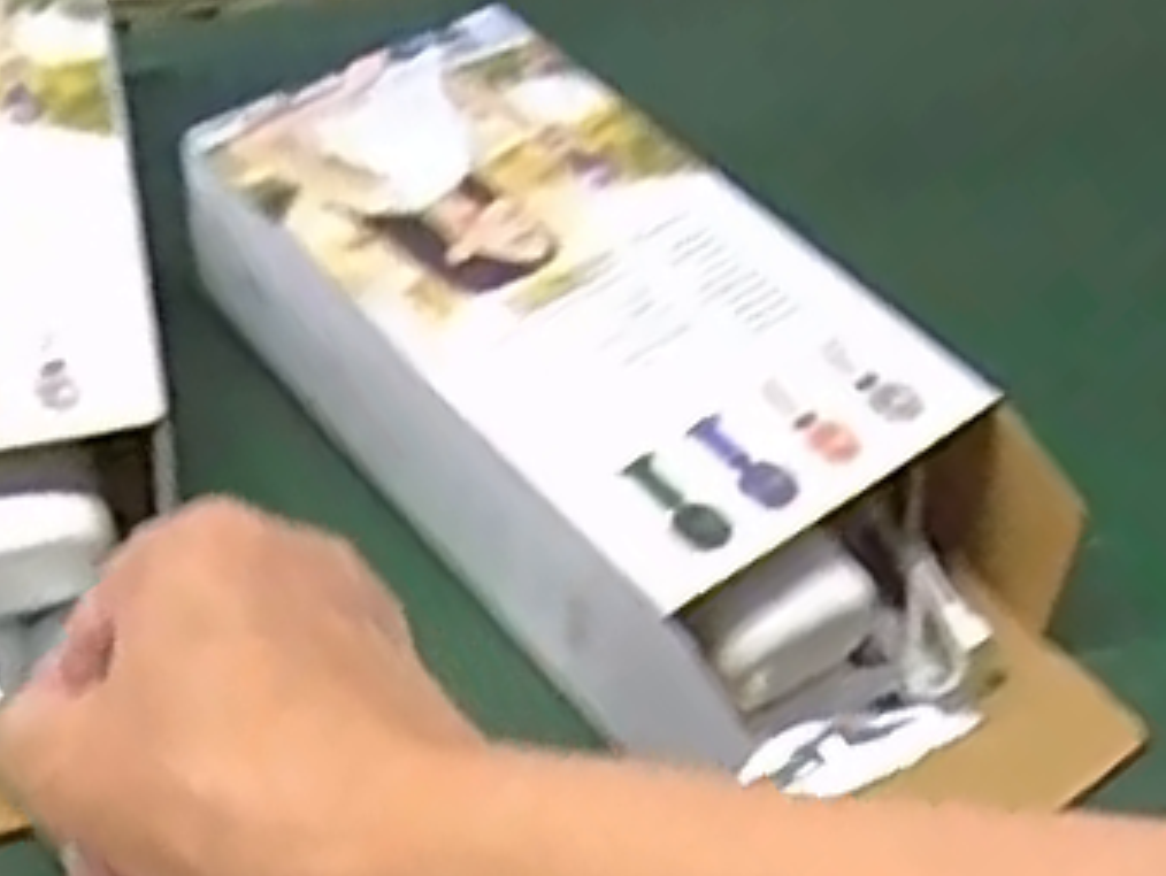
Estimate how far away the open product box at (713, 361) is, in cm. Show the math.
Endpoints: (323, 74), (1053, 804)
Actual size ≈ 24.8 cm
Size in pixels = √((1053 - 323)² + (804 - 74)²) = 1032 px
Focal length ≈ 2090 px
Depth = focal length · actual size / size in pixels = 2090 · 24.8 / 1032 = 50.2 cm
